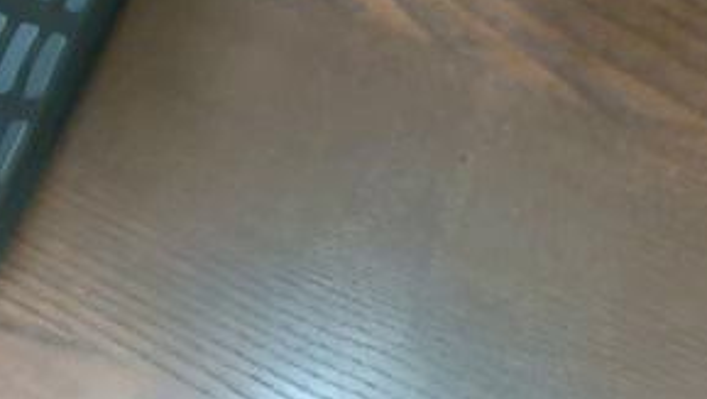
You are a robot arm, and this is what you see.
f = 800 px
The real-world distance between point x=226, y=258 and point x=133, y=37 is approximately 0.106 meters.
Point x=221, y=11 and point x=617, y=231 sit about 0.200 meters from each other.
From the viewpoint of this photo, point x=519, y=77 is 0.342 meters away.
